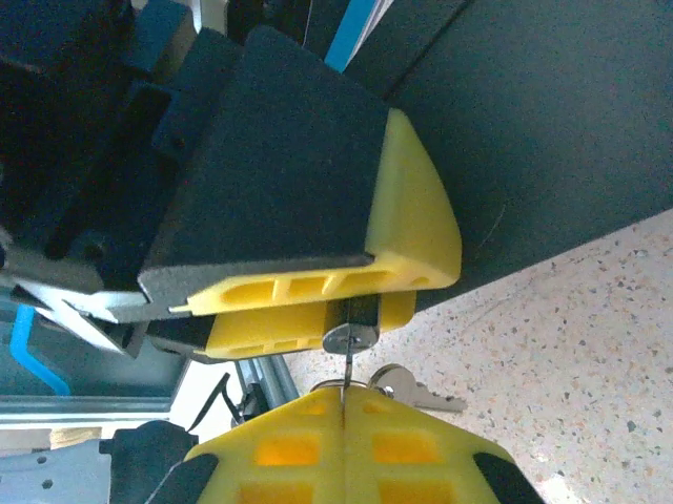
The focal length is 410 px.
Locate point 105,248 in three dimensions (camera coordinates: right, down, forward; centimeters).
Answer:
(-4.1, -0.1, 7.2)

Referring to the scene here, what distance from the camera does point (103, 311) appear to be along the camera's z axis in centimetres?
7.6

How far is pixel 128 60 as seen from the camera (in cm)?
7.4

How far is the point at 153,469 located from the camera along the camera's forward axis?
0.305 metres

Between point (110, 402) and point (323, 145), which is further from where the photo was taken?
point (110, 402)

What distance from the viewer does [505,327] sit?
230mm

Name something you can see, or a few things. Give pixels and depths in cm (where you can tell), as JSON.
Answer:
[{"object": "tiny dark padlock", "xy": [350, 338], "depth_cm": 10.6}, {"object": "thin pale-metal key", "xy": [346, 371]}]

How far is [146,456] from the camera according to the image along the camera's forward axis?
310 millimetres

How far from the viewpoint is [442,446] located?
6.6cm

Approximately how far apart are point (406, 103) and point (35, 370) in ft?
2.296

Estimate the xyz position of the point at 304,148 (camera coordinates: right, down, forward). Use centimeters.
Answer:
(-0.6, -2.0, 7.7)

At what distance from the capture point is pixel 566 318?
204mm

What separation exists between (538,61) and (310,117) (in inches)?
1.77

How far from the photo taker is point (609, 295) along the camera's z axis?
0.190m

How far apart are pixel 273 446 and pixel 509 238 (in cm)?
6.7

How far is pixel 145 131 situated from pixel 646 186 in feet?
0.315

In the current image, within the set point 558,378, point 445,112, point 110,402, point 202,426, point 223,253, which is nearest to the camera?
point 223,253

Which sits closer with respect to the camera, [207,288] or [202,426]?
[207,288]
